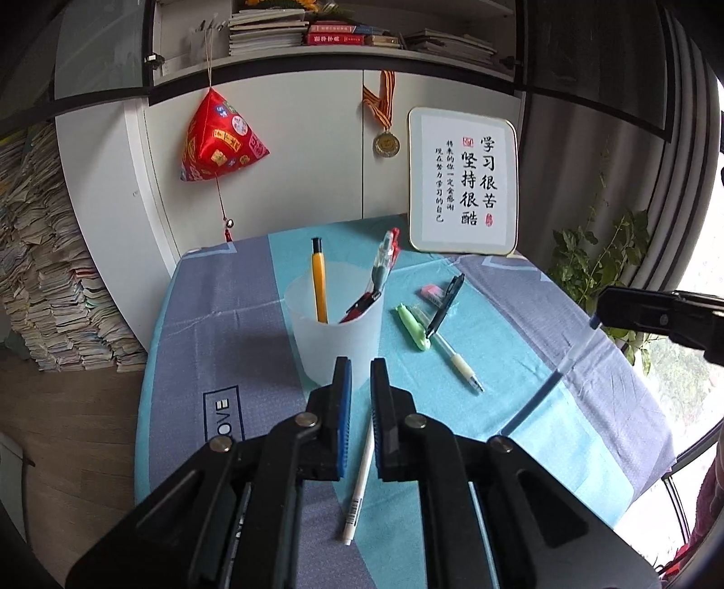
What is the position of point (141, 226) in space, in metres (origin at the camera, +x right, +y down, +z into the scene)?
(-0.525, -0.163, 0.486)

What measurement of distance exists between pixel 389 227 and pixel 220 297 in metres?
0.308

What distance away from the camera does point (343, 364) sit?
11.4cm

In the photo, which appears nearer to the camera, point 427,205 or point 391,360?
point 391,360

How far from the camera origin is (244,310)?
321 mm

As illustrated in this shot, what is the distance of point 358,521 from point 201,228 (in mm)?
700

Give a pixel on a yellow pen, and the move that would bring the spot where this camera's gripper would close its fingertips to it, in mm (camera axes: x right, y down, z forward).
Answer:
[319,283], offset (-35, -44, 89)

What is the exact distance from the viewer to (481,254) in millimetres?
429

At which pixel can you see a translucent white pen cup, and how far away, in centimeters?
(335, 326), 18.4 centimeters

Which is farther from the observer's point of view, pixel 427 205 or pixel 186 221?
pixel 186 221

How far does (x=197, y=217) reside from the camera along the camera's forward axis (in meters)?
0.588

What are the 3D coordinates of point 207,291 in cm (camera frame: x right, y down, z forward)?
(-22.2, -0.7, 34.8)

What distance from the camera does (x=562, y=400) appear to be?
21.9 cm

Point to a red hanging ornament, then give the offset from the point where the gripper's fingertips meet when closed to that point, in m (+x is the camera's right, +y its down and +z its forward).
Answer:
(217, 141), offset (-0.258, -0.308, 0.256)

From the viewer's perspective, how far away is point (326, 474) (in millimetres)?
65

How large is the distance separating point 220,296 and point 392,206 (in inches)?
21.66

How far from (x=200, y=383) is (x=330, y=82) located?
62.8cm

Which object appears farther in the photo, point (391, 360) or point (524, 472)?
point (391, 360)

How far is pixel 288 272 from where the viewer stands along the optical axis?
383 millimetres

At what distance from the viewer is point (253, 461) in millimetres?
62
